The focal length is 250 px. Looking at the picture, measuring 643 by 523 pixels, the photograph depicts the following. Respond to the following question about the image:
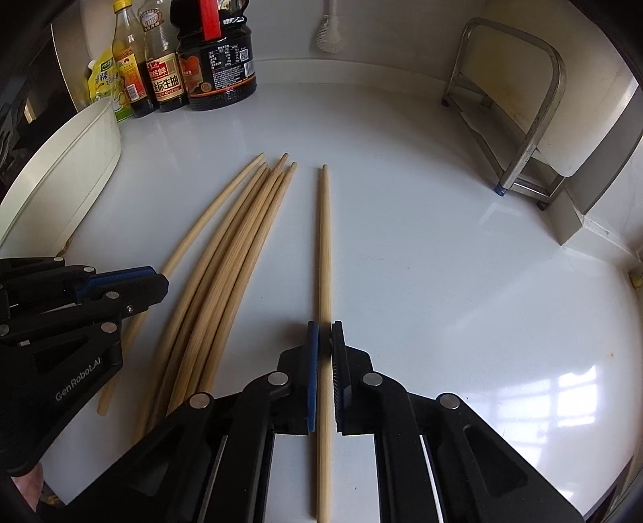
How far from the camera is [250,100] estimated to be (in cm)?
25.5

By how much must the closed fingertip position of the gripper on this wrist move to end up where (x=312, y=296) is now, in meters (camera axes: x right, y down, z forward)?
(-0.007, -0.024, 0.006)

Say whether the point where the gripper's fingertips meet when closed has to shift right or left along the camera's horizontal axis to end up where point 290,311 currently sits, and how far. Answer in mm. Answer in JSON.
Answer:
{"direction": "left", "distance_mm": 18}

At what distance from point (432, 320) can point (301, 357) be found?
8.1 centimetres

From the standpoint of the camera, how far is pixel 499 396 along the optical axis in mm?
108

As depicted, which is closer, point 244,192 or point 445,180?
point 244,192

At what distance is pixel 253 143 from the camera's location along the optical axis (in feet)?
0.664

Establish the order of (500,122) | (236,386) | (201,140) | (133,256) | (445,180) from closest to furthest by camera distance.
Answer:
1. (236,386)
2. (133,256)
3. (445,180)
4. (201,140)
5. (500,122)

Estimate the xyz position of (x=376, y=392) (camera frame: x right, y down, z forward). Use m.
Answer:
(0.017, 0.037, 0.071)

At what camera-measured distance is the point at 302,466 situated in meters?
0.094

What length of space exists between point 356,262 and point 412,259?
0.120ft

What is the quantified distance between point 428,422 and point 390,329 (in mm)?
67

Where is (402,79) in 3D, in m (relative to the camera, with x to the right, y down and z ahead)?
(0.117, -0.286, 0.267)

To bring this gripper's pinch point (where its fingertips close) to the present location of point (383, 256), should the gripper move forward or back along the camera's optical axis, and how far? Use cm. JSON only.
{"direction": "forward", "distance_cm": 2.0}

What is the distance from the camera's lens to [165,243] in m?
0.149

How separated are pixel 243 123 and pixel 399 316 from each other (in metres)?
0.244

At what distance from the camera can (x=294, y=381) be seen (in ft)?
0.257

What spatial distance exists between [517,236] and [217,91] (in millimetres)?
362

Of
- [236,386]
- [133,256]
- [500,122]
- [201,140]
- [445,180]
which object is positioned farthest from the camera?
[500,122]

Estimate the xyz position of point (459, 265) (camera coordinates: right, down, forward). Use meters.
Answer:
(0.092, -0.006, 0.148)

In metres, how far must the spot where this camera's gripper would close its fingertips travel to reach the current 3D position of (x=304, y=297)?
0.027

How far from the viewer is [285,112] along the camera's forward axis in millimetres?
234

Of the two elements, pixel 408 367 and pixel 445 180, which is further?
pixel 445 180

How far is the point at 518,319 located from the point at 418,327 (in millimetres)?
82

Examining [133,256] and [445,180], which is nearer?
[133,256]

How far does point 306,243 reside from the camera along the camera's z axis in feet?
0.496

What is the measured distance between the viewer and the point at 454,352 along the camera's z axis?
12.2cm
